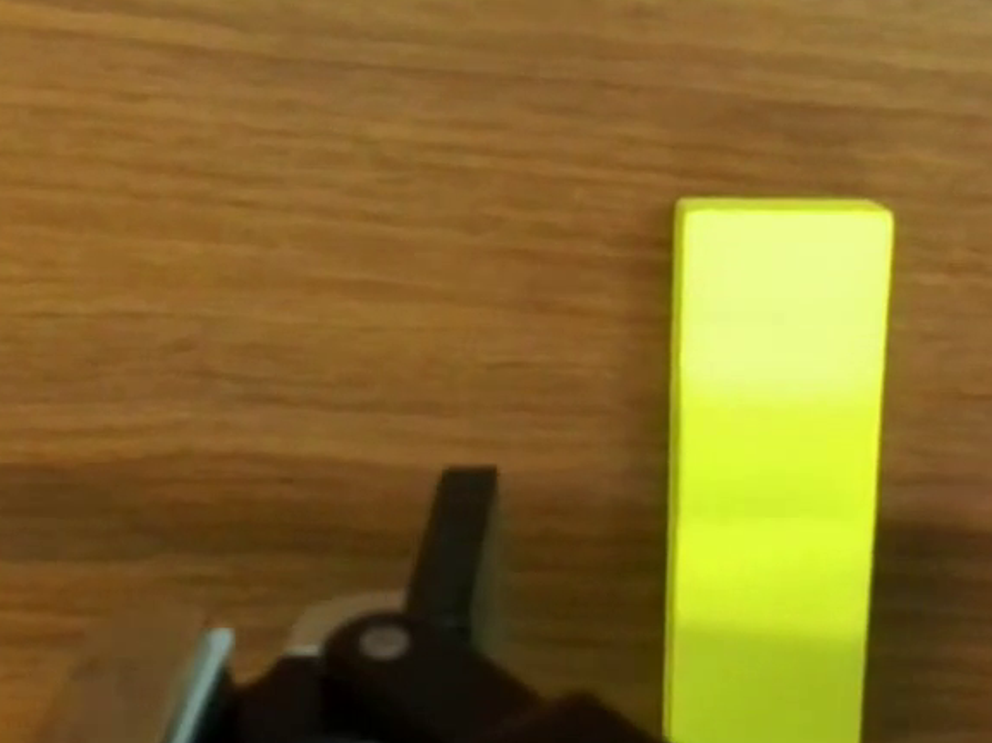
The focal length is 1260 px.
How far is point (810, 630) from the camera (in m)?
0.187
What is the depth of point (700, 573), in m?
0.185
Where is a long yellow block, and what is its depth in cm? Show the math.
Pixel: (783, 260)
Opposite edges: (671, 490), (876, 498)
Span in pixels = √((876 - 671)² + (498 - 490)²) = 205 px
Physical span ≈ 3.0 cm
Depth = focal length × physical span / span in pixels = 1260 × 3.0 / 205 = 18.4 cm
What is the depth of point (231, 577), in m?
0.198
